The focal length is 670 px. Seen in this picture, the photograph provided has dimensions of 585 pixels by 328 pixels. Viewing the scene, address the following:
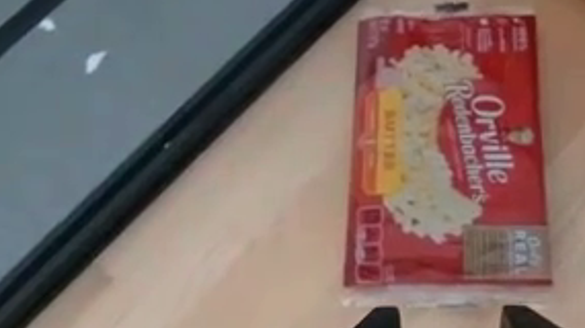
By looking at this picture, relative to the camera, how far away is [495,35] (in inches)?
14.55

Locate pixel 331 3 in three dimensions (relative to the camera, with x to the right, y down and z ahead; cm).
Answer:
(2.5, -9.5, 40.6)

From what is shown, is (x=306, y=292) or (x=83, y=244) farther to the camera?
(x=83, y=244)

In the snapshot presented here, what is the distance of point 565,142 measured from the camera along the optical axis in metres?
0.347

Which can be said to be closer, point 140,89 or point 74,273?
point 74,273

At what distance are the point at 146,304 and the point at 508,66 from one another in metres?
0.235

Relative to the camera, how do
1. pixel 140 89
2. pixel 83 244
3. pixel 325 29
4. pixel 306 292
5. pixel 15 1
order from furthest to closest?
pixel 15 1, pixel 140 89, pixel 325 29, pixel 83 244, pixel 306 292

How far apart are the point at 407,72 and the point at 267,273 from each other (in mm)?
135

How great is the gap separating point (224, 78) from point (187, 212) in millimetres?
79

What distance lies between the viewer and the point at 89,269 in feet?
1.262

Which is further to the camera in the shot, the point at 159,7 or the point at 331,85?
the point at 159,7

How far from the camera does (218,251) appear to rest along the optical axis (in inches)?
14.58

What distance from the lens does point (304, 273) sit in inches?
13.85

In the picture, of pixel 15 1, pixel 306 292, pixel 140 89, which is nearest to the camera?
pixel 306 292

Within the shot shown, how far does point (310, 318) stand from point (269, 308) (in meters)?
0.023

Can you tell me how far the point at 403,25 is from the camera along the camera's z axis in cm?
38.5

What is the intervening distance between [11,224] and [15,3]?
568mm

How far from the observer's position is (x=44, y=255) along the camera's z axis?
14.83 inches

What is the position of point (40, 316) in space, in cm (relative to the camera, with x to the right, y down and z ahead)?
(-13.6, 8.4, 38.0)

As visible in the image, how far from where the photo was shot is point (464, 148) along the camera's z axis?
34.4 cm

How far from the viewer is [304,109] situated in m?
0.395

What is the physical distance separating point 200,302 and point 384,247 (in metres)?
0.104

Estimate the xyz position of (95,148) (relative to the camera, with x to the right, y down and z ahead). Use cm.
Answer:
(-40.7, -2.8, 148.3)
